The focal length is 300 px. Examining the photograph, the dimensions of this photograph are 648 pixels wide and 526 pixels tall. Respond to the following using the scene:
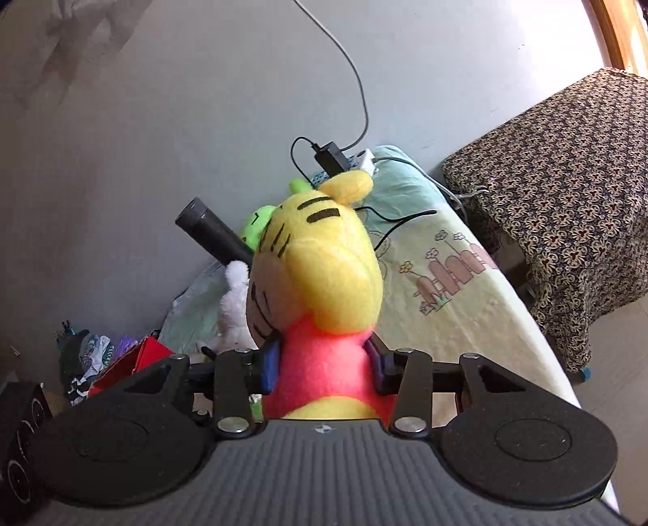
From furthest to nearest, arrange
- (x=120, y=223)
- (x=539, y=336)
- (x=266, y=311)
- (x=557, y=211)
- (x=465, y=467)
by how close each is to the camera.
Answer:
(x=120, y=223) → (x=557, y=211) → (x=539, y=336) → (x=266, y=311) → (x=465, y=467)

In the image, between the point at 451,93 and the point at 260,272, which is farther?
the point at 451,93

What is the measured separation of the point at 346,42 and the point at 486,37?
38.5cm

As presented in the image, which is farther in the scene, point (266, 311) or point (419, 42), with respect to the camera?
point (419, 42)

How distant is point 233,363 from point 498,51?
908mm

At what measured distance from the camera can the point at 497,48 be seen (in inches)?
21.77

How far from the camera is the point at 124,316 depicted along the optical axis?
0.949 meters

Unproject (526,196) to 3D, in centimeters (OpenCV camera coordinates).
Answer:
(38.7, -12.9, 47.7)

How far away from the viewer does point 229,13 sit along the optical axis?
0.481 m

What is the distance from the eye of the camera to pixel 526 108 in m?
0.647

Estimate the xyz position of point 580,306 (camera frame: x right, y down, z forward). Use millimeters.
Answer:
(419, 71, 359)

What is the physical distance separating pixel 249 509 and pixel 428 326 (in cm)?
28.6

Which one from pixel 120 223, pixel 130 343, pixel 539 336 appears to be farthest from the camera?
pixel 130 343

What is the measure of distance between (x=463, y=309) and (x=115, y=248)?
0.954m

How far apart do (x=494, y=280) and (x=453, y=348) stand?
85 mm

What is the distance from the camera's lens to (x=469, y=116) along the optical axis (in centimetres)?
67.0

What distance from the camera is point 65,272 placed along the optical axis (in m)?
0.811

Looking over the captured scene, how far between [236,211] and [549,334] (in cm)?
79.6

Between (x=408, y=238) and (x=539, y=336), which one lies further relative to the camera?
(x=408, y=238)

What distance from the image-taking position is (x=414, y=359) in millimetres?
93

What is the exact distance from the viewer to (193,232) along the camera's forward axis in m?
0.500

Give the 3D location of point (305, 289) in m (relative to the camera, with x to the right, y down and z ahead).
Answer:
(-0.007, 0.010, 0.116)

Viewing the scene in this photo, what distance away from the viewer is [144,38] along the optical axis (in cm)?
47.3
